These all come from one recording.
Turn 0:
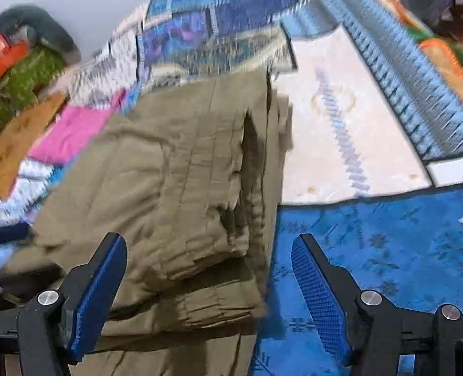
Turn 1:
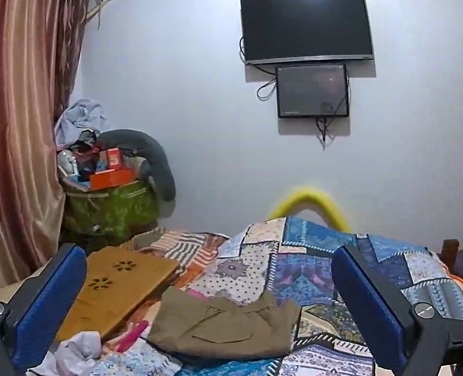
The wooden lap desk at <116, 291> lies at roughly seven hundred ninety-nine millimetres from the camera.
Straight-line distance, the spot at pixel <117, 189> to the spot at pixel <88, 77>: one thousand eighty-nine millimetres.
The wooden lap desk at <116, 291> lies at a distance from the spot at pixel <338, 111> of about one thousand three hundred fifty-seven millimetres.
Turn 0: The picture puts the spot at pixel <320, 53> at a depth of three hundred seventy-eight millimetres.
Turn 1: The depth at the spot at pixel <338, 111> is one thousand four hundred eighty-five millimetres.
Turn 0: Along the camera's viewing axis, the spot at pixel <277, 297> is one hundred seventy-five millimetres out.
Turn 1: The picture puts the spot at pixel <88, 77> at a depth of two thousand thirty-three millimetres.
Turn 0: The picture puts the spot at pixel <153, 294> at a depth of one hundred forty-five millimetres.
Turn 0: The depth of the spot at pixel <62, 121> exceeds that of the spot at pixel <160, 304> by four hundred forty millimetres.
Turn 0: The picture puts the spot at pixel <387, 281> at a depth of one hundred sixty-seven millimetres.
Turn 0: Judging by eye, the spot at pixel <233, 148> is one hundred ninety-nine millimetres from the camera.
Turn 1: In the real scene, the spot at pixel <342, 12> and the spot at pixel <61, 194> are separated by two thousand thirty-two millimetres, point to point.
